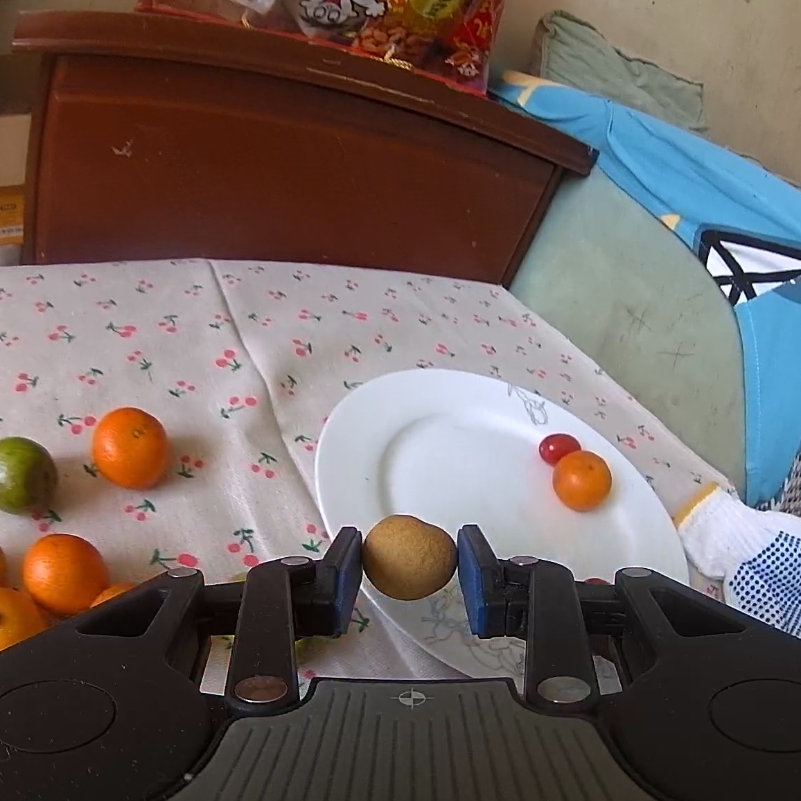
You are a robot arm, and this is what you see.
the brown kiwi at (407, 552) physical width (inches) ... 1
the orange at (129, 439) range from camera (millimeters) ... 175
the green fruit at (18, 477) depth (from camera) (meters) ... 0.14
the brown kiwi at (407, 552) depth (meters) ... 0.14
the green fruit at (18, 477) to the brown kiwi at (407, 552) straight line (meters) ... 0.14
